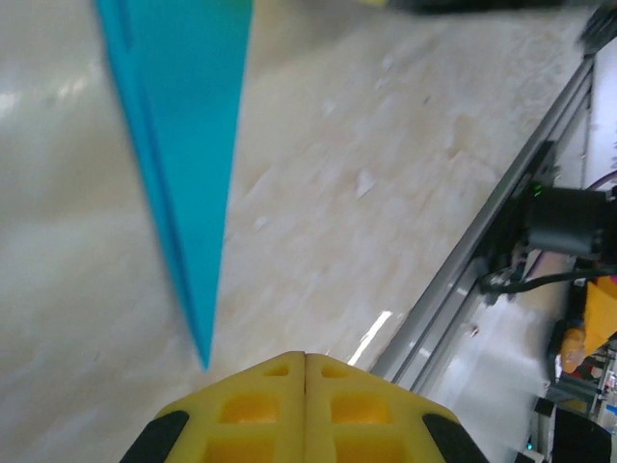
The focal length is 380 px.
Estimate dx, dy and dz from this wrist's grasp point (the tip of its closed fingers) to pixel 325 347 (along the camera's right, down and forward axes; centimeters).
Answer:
(1.0, 2.0, 8.8)

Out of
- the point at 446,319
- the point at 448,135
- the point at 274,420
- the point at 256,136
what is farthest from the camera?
the point at 446,319

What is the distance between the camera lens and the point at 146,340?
0.115 meters

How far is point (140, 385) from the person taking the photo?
0.380 ft

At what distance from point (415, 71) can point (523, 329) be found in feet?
1.400

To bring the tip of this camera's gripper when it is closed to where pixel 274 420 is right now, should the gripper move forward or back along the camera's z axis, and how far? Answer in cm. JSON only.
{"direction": "back", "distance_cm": 2.0}

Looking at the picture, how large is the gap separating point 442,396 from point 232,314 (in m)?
0.246

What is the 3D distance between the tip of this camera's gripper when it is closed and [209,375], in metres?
0.055

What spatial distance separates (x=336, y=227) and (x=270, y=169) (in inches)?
1.89

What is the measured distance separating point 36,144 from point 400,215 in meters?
0.171

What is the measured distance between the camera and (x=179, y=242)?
115 mm

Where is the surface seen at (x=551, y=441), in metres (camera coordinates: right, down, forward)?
(0.455, 0.376, 0.683)

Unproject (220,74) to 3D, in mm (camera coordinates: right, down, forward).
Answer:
(-25, -49, 115)

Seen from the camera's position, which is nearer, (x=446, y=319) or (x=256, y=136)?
(x=256, y=136)

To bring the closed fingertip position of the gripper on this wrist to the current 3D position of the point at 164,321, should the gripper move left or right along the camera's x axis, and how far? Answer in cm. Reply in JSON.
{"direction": "left", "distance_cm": 4.4}

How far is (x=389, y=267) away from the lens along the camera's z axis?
0.213 meters

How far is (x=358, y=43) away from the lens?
0.527ft

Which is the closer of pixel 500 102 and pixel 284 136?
pixel 284 136

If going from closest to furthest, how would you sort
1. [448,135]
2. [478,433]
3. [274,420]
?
[274,420], [448,135], [478,433]

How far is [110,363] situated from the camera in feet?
0.354

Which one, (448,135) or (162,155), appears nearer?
(162,155)

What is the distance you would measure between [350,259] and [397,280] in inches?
2.05

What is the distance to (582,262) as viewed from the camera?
56.4 centimetres

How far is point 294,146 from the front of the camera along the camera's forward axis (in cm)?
14.5

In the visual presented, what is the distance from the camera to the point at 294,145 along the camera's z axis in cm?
14.5

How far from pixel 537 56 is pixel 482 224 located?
0.169 metres

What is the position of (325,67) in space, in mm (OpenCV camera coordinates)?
(9, -66, 149)
